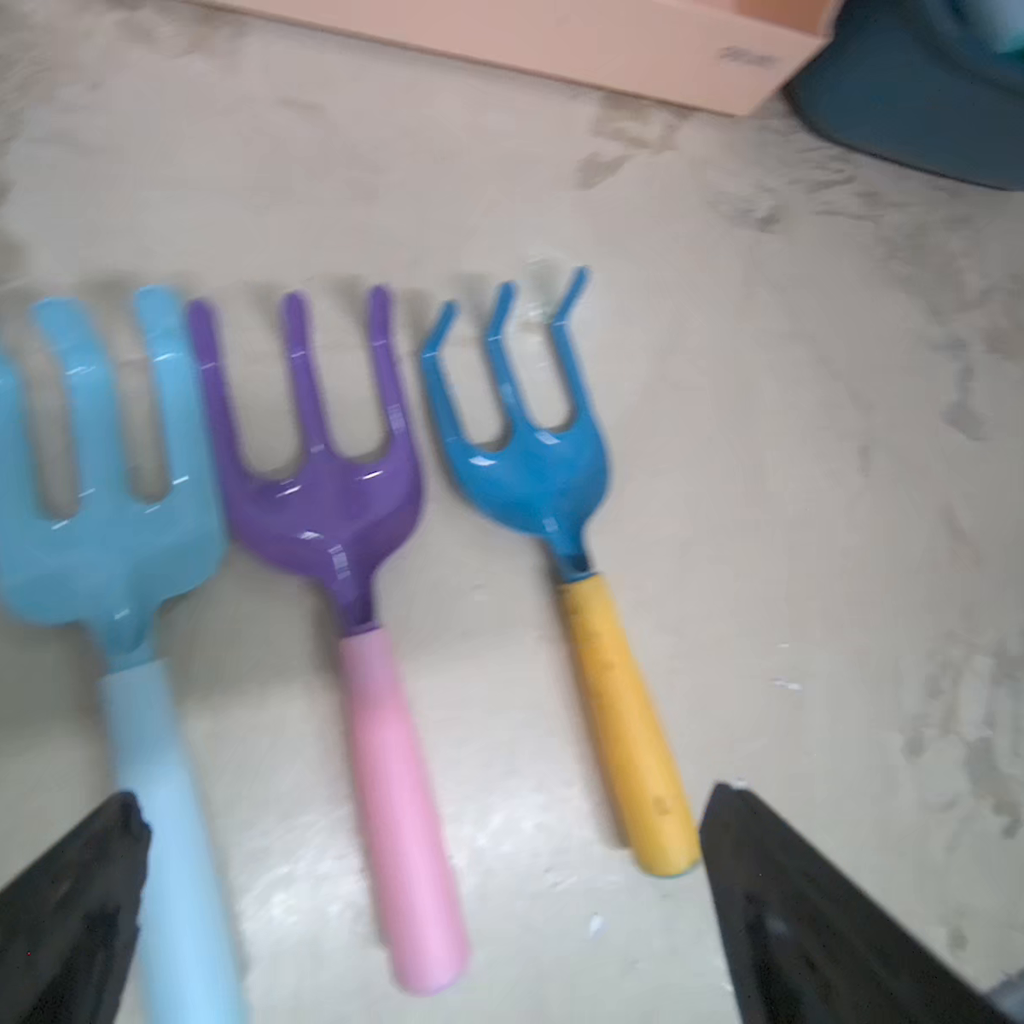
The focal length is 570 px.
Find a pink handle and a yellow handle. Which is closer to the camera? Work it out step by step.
Pink handle: pixel (418, 901), depth ≈ 17.3 cm
Yellow handle: pixel (634, 752), depth ≈ 20.3 cm
Depths: 17.3 < 20.3
Answer: pink handle
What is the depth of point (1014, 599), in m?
0.30
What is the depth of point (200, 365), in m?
0.19
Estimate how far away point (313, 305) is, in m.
0.21
